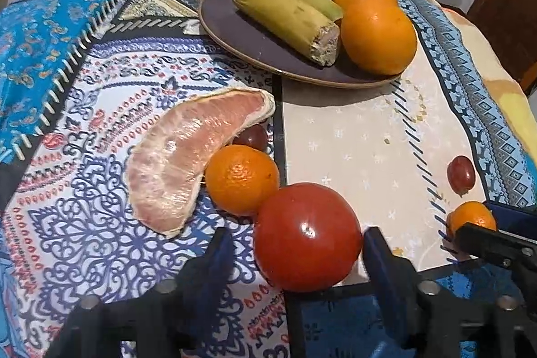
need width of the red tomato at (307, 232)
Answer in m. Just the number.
0.045
